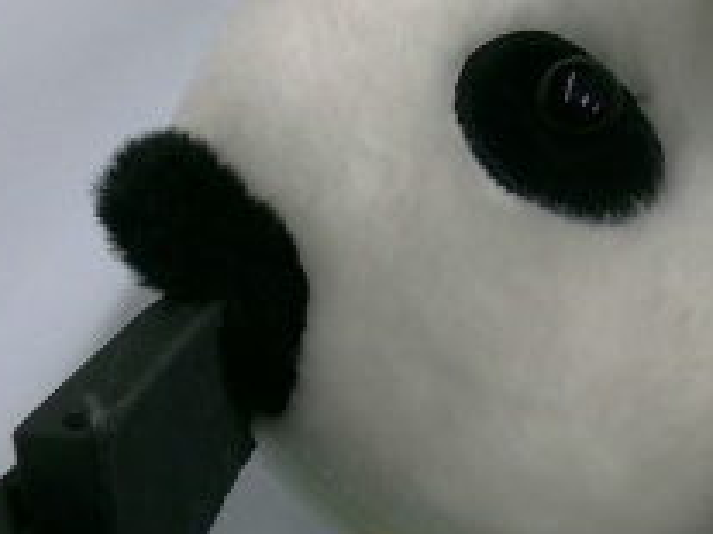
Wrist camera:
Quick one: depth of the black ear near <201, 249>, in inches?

3.7 inches.

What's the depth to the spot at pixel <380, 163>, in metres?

0.083 metres.

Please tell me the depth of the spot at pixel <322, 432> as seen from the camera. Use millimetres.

94 millimetres.

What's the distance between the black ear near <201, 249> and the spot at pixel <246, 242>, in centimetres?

0.6 centimetres.

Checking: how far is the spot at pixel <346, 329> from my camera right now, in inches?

3.5 inches.

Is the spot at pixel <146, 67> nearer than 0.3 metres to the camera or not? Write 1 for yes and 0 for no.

1

